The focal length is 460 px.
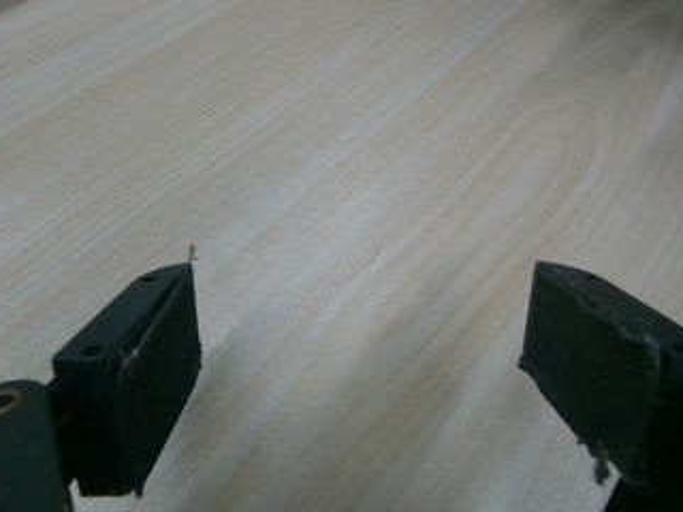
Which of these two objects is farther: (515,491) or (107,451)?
(515,491)

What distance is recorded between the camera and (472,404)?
0.12 meters

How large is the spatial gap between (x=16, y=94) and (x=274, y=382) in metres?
0.13

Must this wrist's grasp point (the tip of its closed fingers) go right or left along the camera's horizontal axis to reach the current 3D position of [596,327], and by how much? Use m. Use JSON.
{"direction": "right", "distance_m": 0.034}

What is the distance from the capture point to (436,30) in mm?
187

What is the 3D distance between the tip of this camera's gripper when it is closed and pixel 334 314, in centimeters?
1.8

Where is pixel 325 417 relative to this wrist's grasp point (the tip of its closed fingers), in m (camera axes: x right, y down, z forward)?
(-0.010, 0.032, 0.000)

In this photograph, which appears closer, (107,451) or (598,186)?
(107,451)

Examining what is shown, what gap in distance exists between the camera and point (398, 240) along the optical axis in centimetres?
14.0

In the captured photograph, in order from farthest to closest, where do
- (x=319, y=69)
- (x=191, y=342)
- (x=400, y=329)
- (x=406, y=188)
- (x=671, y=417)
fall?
(x=319, y=69), (x=406, y=188), (x=400, y=329), (x=191, y=342), (x=671, y=417)

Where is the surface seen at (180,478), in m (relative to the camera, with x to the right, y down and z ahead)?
(-0.037, 0.051, 0.104)

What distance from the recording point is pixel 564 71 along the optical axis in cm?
18.5

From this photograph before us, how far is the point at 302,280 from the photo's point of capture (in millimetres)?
130

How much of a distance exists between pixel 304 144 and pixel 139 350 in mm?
101

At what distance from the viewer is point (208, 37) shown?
0.17m

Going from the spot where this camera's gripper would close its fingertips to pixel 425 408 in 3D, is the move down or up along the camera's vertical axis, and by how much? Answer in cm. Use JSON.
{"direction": "down", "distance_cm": 3.1}

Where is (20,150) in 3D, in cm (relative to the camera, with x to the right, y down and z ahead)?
(-9.9, -3.3, 13.8)

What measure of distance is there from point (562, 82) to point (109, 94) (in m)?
0.17

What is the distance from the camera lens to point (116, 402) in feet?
0.20

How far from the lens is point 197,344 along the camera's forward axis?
0.350 feet

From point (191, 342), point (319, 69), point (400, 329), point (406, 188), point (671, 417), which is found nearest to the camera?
point (671, 417)

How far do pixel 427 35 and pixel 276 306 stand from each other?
0.423ft

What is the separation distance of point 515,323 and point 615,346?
6.4 cm

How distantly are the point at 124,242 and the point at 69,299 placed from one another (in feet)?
0.07

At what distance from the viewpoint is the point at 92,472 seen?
6.4cm

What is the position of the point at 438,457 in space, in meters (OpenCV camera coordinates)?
(0.023, 0.049, 0.113)

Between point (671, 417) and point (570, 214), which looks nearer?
point (671, 417)
